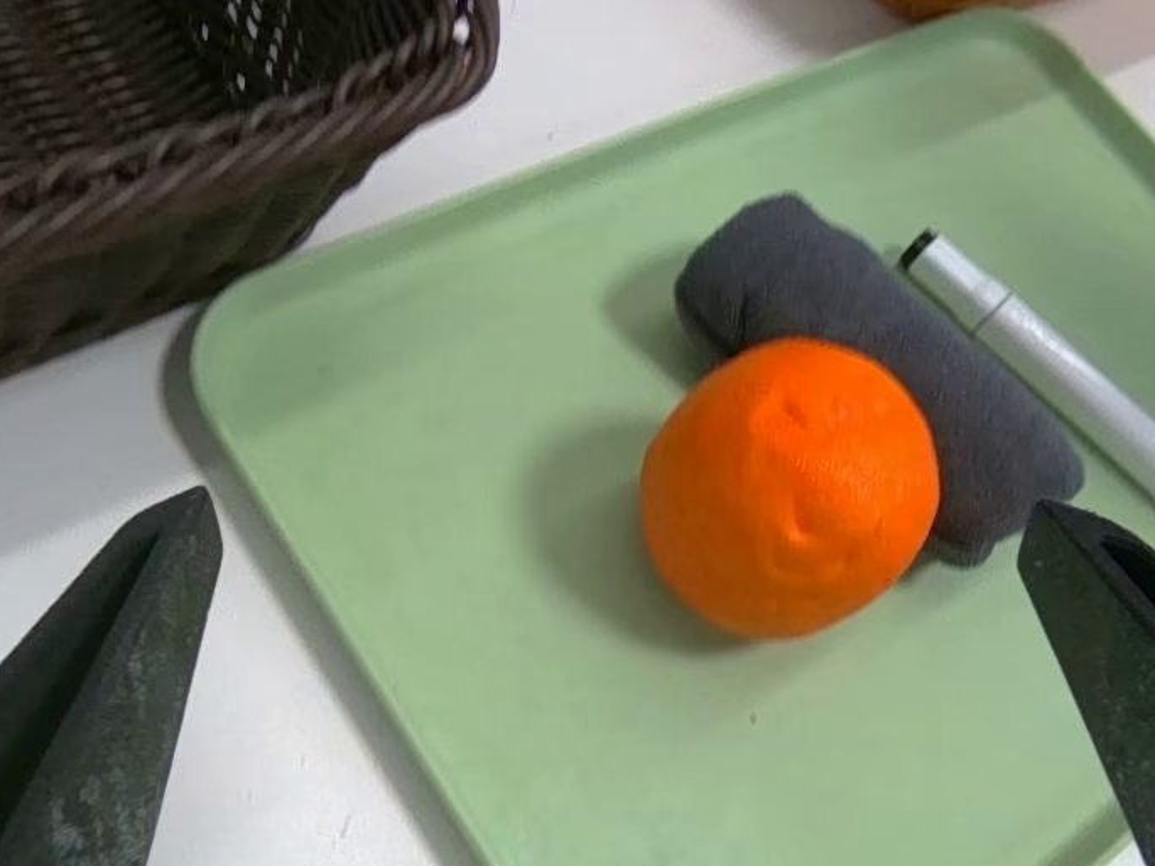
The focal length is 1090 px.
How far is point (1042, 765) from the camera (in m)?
0.318
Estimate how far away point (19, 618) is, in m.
0.272
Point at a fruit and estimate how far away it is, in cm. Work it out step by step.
Location: (792, 463)
Edge pixels: (681, 598), (897, 382)
Span in pixels = √((897 - 681)² + (598 - 382)²) = 305 px
Physical span ≈ 7.6 cm
Depth = focal length · physical span / span in pixels = 1090 · 7.6 / 305 = 27.2 cm
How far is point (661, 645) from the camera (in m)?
0.307
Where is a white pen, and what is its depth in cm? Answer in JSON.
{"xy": [980, 303], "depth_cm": 36.8}
